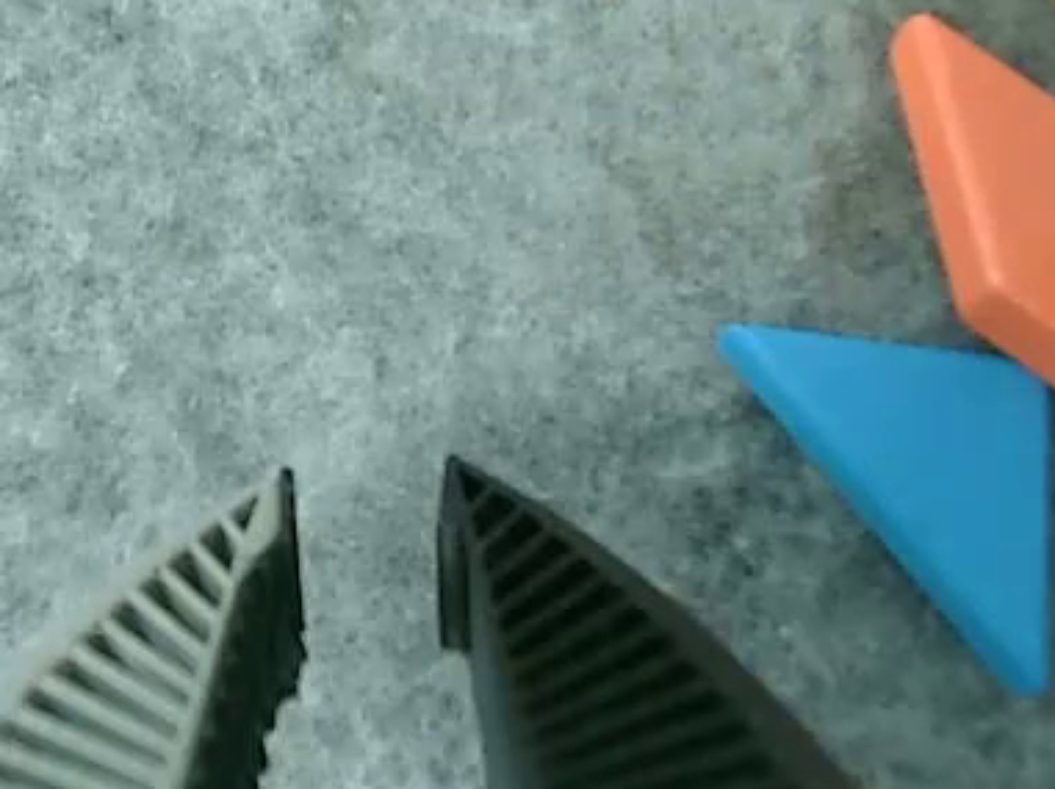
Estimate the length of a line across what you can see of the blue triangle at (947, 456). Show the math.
True size ≈ 2.1 cm
Edges: (870, 522), (1037, 380)
Apparent size = √((1037 - 870)² + (522 - 380)²) = 219 px
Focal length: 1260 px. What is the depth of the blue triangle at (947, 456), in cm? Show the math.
Depth = focal length × true size / apparent size = 1260 × 2.1 / 219 = 12.1 cm
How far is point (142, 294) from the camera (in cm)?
13.8
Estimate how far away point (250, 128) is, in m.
0.140
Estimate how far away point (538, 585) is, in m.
0.104
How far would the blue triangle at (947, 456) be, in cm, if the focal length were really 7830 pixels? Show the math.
Depth = focal length × true size / apparent size = 7830 × 2.1 / 219 = 75.1 cm
